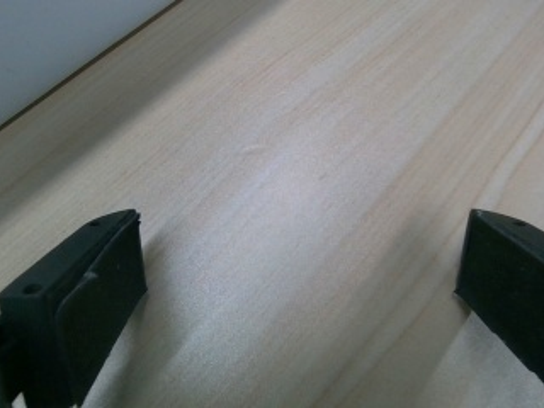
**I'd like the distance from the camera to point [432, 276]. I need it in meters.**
0.104 meters

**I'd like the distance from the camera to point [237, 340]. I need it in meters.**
0.096 meters

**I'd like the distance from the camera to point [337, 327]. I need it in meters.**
0.098 meters

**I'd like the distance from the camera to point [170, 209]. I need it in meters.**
0.108 meters

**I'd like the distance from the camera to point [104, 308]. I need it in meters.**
0.070 meters

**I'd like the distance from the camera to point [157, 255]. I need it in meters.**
0.103 meters

